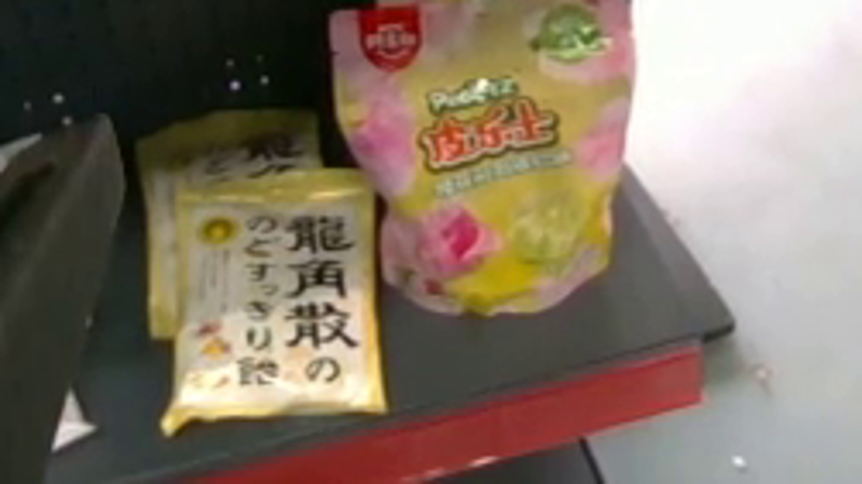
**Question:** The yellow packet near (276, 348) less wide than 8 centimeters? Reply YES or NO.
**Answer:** NO

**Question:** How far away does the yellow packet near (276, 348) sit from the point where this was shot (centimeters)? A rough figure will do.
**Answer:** about 70 centimeters

